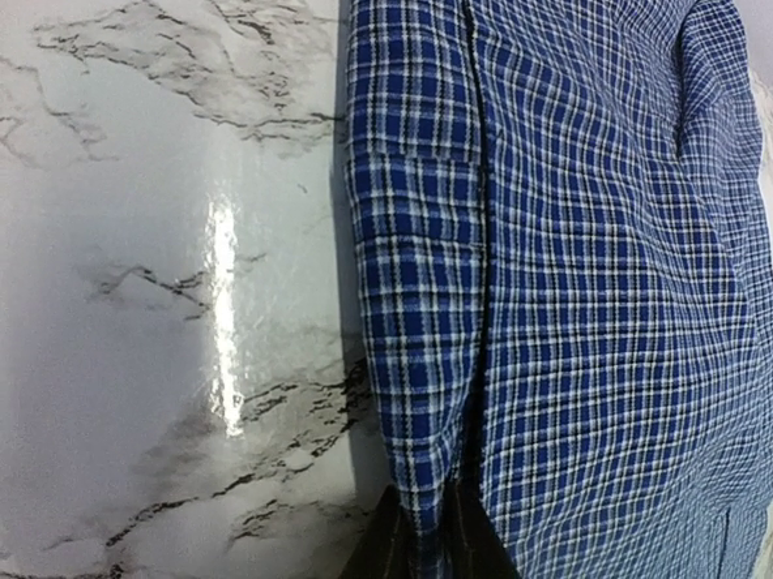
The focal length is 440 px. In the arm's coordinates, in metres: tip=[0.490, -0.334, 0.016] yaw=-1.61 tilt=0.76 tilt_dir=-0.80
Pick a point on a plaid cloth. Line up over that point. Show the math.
Plaid cloth: pixel (562, 234)
Going straight down, the gripper lands at: (430, 503)
Gap right in the picture ≈ 0.038 m
Gap up in the picture ≈ 0.066 m
Picture right, in the arm's axes = (cos(yaw), sin(yaw)) = (cos(-1.61), sin(-1.61)) = (-0.039, -0.999)
Picture up, in the arm's axes = (-sin(yaw), cos(yaw)) = (0.999, -0.039)
Move = gap right × picture right + gap up × picture up = 0.038 × (-0.039, -0.999) + 0.066 × (0.999, -0.039) = (0.064, -0.041) m
New position = tip + move = (0.490, -0.334) + (0.064, -0.041) = (0.554, -0.375) m
Length of the move = √(0.064² + (-0.041)²) = 0.076 m
Lined up already (within 0.02 m)? 0.076 ≥ 0.02, so no
